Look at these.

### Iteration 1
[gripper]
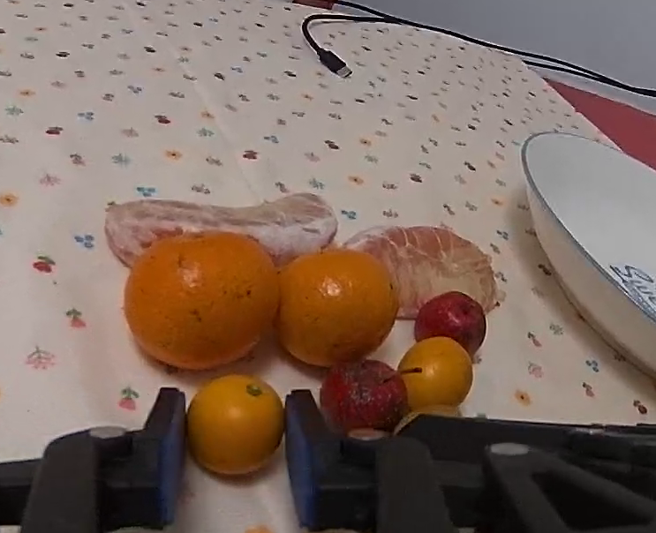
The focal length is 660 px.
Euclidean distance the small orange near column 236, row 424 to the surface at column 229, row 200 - 125 mm.

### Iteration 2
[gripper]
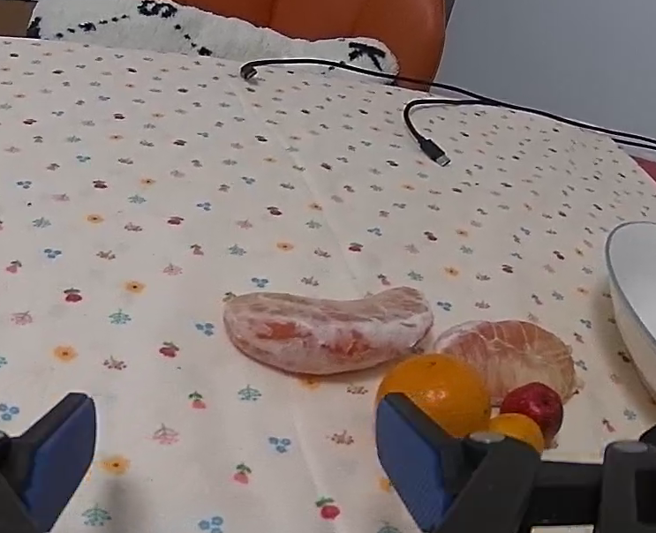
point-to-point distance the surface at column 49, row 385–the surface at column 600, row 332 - 270 mm.
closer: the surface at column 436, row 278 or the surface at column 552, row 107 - The surface at column 436, row 278.
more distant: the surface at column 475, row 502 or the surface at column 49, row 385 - The surface at column 49, row 385.
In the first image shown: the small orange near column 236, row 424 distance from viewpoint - 154 mm.
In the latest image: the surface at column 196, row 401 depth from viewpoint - 214 mm.

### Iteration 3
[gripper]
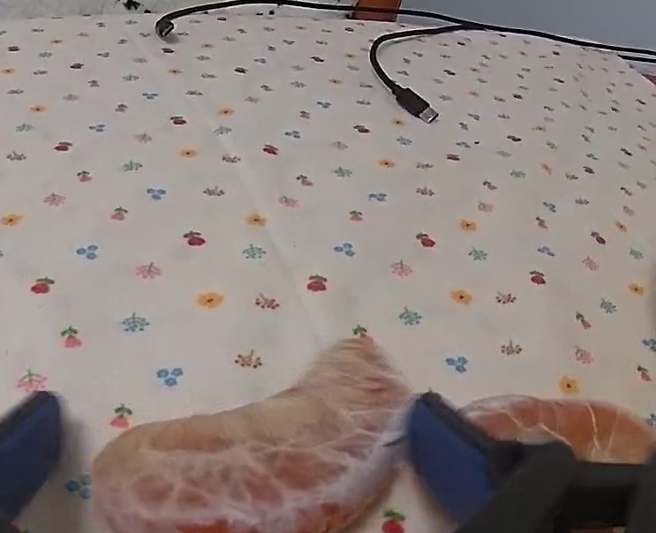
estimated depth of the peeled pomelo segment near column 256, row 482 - 129 mm.
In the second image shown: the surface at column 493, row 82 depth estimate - 1623 mm.

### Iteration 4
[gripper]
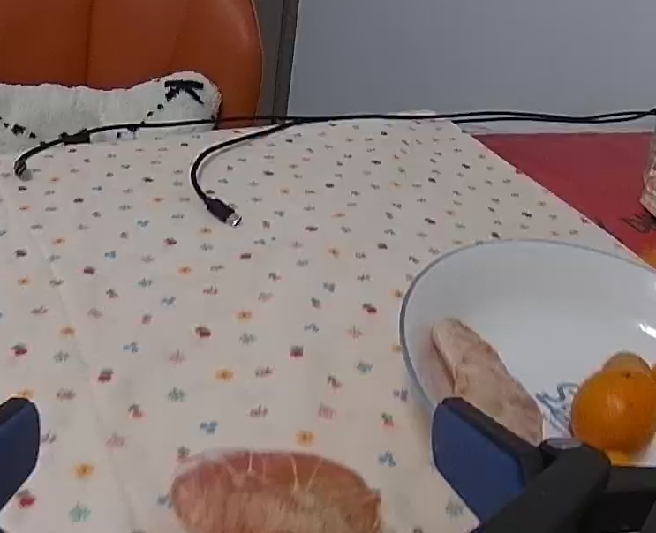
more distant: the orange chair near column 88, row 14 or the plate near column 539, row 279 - The orange chair.

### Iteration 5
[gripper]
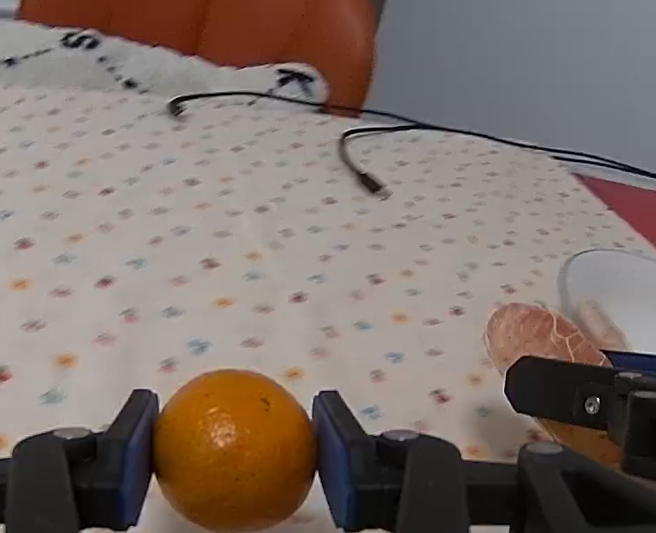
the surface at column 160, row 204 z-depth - 345 mm.
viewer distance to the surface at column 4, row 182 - 316 mm.
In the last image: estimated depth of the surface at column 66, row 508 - 76 mm.
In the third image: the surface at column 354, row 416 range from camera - 151 mm.
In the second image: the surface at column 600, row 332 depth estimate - 329 mm.
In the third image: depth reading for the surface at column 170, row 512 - 123 mm.
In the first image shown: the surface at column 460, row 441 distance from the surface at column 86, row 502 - 84 mm.
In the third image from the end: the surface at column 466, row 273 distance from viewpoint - 240 mm.
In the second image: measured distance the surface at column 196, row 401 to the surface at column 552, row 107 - 1378 mm.
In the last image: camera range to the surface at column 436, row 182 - 504 mm.
